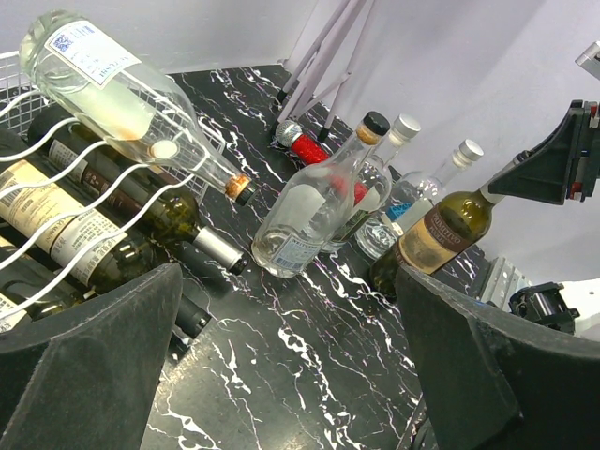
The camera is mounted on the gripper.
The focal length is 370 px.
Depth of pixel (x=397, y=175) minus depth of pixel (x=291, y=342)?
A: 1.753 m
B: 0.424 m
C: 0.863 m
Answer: B
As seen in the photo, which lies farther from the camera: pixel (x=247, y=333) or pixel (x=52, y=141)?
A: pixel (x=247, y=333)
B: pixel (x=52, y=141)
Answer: A
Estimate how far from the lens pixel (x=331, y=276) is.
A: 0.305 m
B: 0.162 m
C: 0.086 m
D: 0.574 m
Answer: D
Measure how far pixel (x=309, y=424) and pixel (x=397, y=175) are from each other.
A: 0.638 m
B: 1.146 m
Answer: A
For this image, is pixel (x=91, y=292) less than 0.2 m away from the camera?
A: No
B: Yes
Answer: A
